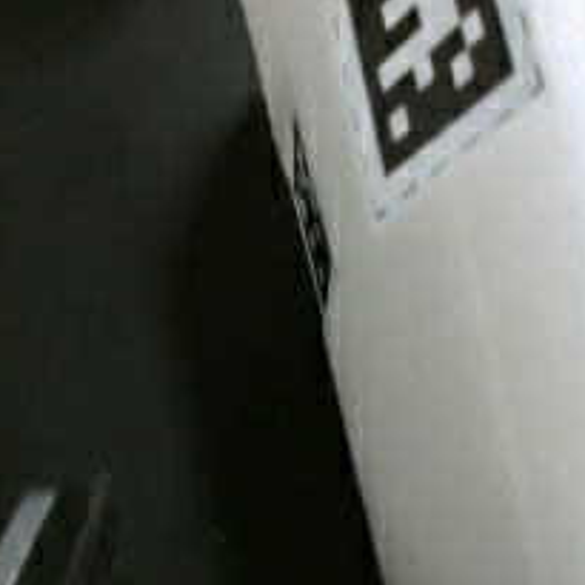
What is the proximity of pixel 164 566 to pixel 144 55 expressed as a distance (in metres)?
0.088

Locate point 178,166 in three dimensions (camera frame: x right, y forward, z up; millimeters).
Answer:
(-33, 130, 20)

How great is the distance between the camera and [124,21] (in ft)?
0.470

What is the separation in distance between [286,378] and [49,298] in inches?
2.35

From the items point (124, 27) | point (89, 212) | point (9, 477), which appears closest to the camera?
point (9, 477)

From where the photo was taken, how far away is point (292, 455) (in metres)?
0.110

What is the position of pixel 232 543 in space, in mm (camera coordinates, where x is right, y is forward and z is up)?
(-13, 102, -32)

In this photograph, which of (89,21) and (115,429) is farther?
(89,21)

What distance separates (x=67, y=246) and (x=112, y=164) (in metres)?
0.018

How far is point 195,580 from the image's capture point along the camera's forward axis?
98 millimetres

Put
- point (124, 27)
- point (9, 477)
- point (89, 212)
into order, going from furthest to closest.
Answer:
point (124, 27) → point (89, 212) → point (9, 477)

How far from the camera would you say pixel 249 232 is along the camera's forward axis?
127 mm

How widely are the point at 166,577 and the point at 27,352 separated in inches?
1.80

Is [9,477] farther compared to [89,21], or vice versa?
[89,21]

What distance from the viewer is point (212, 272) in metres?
0.121

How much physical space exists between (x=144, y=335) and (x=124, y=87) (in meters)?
0.048

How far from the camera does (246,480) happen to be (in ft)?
0.349

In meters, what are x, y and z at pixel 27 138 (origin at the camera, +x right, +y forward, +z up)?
(-0.073, 0.125, 0.024)

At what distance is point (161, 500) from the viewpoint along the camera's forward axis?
10.2 centimetres

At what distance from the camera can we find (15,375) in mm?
106

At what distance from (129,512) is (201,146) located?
0.202 feet

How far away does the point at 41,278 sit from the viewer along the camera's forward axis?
0.114 meters

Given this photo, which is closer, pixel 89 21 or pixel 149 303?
pixel 149 303
